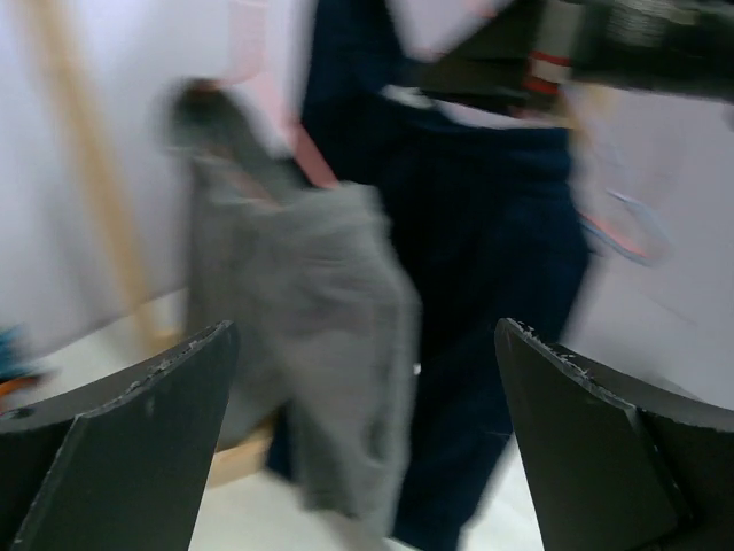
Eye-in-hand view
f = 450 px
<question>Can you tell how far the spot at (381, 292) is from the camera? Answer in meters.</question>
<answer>Depth: 0.289 meters.</answer>
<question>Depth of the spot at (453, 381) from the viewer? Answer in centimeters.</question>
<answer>34.0 centimeters from the camera.</answer>
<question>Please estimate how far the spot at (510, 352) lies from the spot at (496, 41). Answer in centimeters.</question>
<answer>About 19.2 centimeters, straight-line.</answer>
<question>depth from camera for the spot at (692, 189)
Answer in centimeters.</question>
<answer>62.2 centimeters, roughly.</answer>
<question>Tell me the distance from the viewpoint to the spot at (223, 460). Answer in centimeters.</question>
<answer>Depth: 47.4 centimeters.</answer>
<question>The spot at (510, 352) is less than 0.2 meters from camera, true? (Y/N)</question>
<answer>Y</answer>
